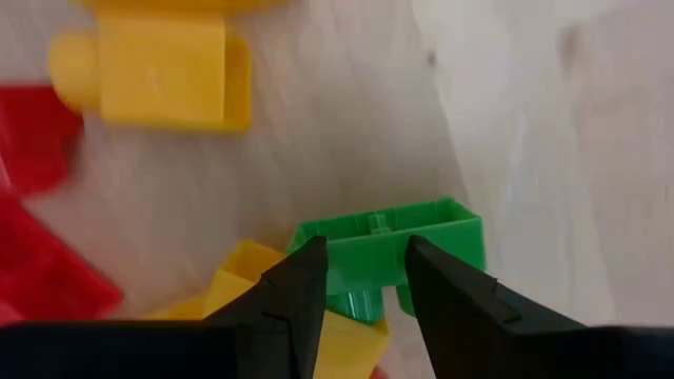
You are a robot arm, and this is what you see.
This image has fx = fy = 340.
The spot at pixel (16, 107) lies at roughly 114 mm from the camera.
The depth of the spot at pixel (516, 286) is 140 mm.
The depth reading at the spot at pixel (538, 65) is 119 mm.
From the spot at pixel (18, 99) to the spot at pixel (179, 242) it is 71 mm.
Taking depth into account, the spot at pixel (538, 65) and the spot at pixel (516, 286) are 86 mm apart.
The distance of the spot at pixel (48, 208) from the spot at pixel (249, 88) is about 91 mm.
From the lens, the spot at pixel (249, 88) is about 119 mm away.
